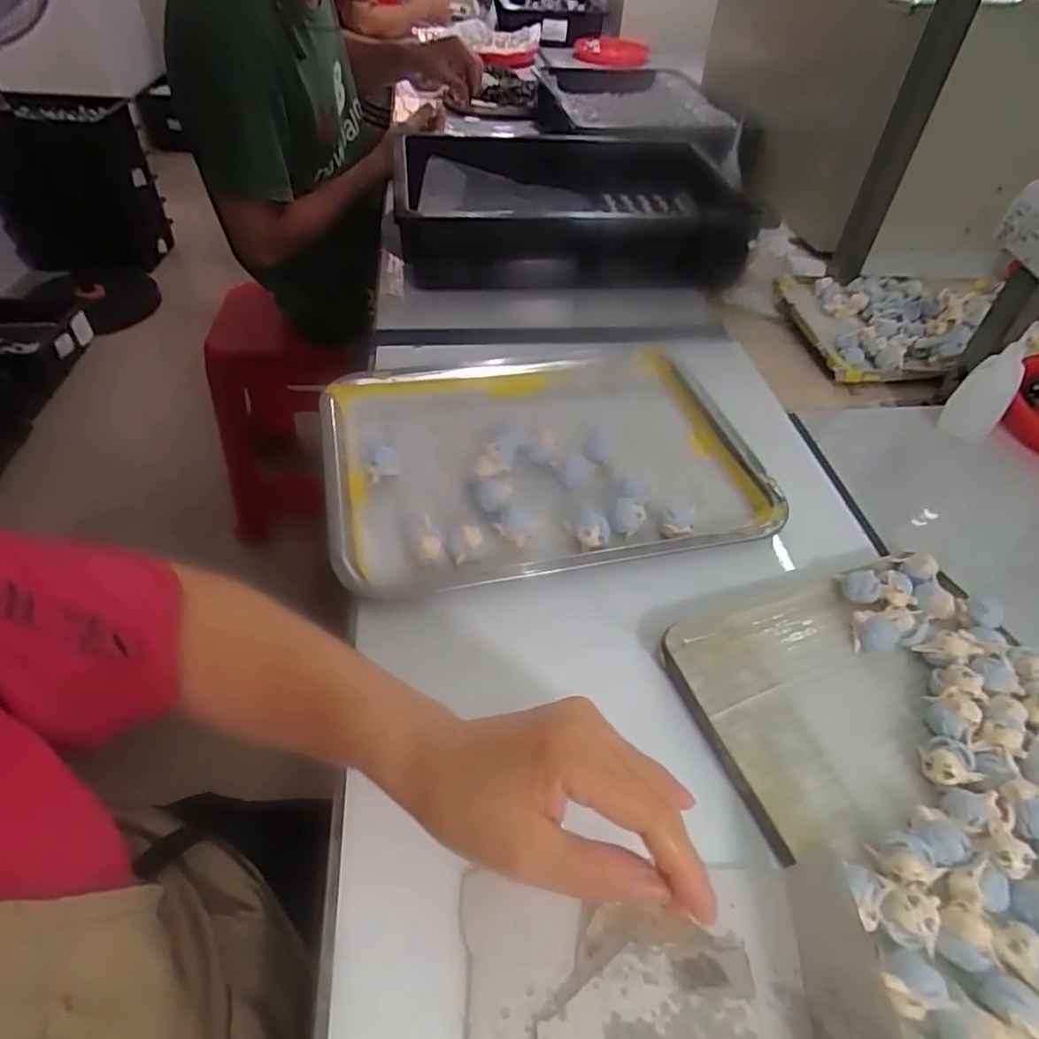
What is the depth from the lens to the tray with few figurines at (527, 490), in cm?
53.0
